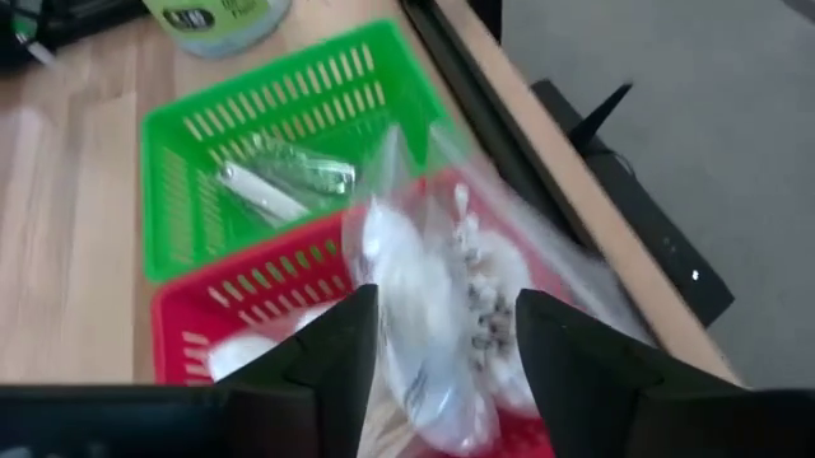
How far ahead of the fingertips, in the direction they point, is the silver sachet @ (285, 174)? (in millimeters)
Approx. 151 millimeters.
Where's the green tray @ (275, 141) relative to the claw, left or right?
Left.
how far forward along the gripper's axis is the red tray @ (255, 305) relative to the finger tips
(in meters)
Approx. 0.075 meters.
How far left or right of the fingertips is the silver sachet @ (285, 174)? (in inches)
Left 3.4 inches.
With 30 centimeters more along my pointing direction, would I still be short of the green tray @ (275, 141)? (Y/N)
N.
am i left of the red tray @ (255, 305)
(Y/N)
N.
